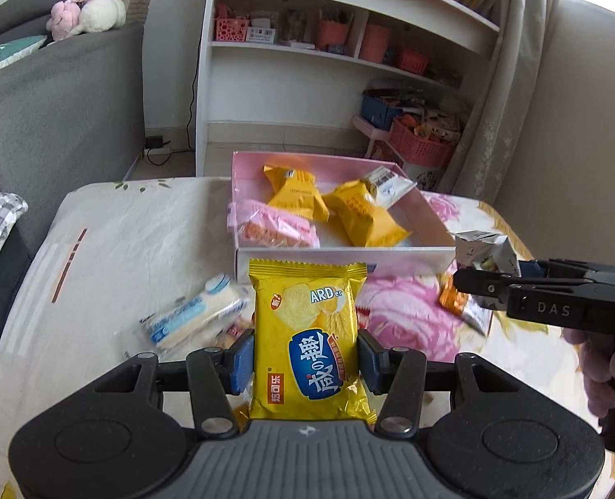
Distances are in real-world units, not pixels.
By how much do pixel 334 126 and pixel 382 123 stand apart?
260 mm

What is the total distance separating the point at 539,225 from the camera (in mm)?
793

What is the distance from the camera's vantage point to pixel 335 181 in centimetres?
45.1

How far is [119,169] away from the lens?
0.748 m

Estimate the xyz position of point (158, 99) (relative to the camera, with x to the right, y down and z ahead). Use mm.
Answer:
(-545, -564, 931)

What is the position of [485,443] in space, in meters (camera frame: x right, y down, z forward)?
(0.037, 0.039, 0.045)

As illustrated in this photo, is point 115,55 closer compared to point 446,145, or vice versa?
point 115,55

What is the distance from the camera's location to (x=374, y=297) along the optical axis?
0.302 metres

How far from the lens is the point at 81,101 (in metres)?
0.439

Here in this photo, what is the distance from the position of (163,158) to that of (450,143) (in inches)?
40.22

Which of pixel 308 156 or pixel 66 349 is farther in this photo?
pixel 308 156

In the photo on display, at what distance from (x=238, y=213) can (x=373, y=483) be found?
0.883 feet

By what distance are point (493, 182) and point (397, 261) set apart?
84.5cm

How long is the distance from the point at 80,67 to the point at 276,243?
56.3 cm

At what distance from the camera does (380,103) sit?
1054mm

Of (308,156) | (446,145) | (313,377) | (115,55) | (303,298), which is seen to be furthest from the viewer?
(446,145)

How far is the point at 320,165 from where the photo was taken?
1.404 ft

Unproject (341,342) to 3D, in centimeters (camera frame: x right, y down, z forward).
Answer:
(1.5, 4.2, 13.4)

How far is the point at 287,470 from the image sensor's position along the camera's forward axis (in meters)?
0.045

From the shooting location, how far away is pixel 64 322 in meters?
0.210

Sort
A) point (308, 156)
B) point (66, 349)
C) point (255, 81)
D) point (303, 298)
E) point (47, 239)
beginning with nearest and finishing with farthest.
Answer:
point (303, 298) → point (66, 349) → point (47, 239) → point (308, 156) → point (255, 81)

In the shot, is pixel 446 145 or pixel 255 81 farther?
pixel 255 81

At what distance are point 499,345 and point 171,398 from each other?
0.334 m
